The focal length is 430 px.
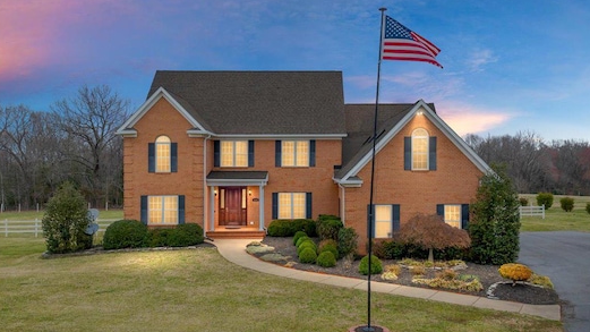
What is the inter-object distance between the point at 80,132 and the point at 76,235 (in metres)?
44.5

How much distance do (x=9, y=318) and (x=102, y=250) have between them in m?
11.2

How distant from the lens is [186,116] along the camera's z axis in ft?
85.0

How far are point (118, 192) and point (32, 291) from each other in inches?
2124

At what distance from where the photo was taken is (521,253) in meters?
23.3

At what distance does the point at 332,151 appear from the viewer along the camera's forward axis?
28.3 metres

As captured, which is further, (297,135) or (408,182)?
(297,135)

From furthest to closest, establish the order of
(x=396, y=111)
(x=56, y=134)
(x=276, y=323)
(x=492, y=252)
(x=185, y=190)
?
(x=56, y=134)
(x=396, y=111)
(x=185, y=190)
(x=492, y=252)
(x=276, y=323)

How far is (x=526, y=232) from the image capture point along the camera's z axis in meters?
32.6

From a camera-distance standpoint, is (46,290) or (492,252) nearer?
(46,290)

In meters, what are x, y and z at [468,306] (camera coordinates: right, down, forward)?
(5.38, 4.36, 13.19)

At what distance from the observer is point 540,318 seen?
12.1 metres

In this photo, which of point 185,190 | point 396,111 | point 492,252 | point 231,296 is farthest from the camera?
point 396,111

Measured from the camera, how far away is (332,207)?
92.5 feet

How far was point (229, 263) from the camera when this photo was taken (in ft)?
63.6

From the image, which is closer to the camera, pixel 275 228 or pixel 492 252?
pixel 492 252

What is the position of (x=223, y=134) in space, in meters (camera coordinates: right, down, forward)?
(-4.66, -2.06, 28.10)

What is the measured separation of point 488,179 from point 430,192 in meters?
2.71

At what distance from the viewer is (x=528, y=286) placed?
49.5ft

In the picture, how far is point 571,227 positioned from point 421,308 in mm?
29554

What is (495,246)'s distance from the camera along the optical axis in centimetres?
1959

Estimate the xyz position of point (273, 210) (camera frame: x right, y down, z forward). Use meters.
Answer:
(-1.41, 2.90, 28.02)

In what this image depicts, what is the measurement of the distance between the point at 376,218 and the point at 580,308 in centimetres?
953
